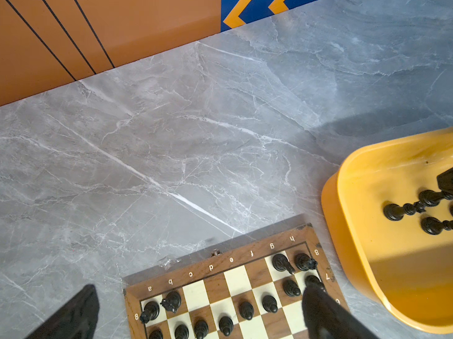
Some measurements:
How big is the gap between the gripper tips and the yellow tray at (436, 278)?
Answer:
around 12.2 inches
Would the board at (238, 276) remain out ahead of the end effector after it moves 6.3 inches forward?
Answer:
no
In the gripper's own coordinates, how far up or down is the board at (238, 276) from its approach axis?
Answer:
down: 4.7 inches
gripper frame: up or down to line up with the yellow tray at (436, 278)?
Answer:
down
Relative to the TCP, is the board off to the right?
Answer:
yes
